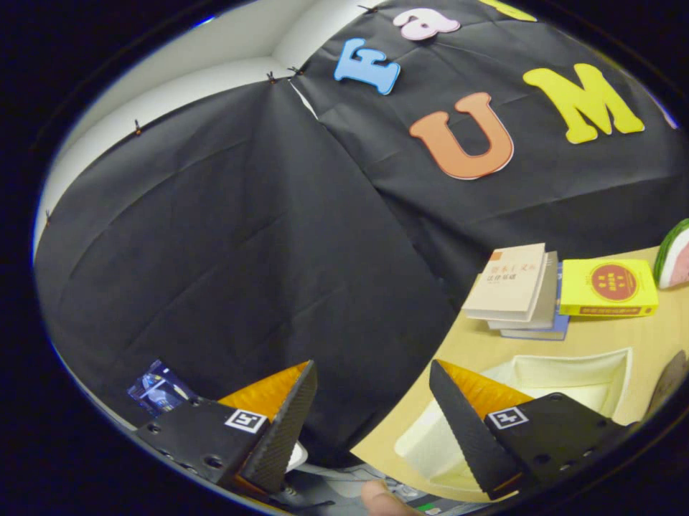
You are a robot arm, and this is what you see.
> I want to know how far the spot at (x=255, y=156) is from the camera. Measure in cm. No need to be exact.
74
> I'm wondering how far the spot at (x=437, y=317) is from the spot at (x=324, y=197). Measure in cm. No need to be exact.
78
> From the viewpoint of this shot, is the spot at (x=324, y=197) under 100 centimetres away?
yes
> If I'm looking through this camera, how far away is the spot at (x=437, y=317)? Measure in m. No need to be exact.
0.97
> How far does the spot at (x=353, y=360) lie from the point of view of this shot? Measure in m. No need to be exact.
0.85
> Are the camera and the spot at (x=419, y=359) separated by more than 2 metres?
no
